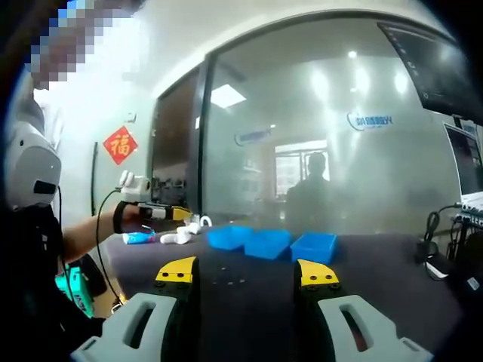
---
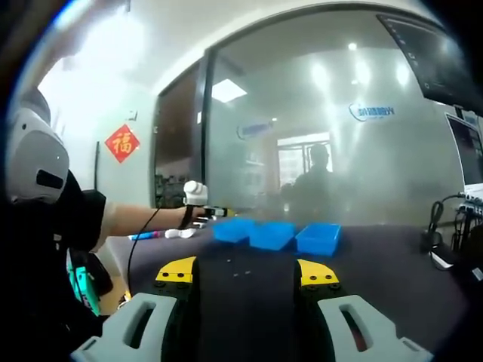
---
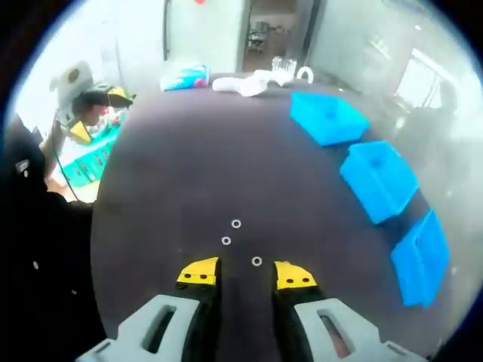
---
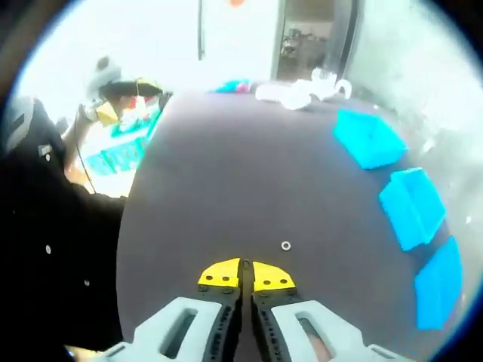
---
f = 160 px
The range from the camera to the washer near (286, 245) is 154 mm.
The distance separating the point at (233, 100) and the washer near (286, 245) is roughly 341 mm.
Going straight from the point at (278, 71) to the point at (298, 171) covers 1525 mm.
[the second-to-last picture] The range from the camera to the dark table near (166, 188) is 176 mm.
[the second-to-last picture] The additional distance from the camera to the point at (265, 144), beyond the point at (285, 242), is 85 mm.
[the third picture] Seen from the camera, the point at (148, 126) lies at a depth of 246 mm.
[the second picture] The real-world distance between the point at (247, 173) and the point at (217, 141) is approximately 323 mm.
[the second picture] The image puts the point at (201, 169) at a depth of 1045 mm.
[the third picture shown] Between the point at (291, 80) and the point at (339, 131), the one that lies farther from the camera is the point at (291, 80).
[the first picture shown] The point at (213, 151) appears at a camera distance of 1029 mm.
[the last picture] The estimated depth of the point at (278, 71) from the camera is 1256 mm.
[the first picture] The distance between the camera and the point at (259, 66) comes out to 851 mm.
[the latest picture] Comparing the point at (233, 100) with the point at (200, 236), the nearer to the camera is the point at (200, 236).
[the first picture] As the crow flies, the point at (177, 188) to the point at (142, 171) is 600 mm.
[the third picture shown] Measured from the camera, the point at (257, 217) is 169 mm away.
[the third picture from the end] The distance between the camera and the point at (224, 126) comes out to 984 mm.
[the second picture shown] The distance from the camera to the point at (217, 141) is 1017 mm.
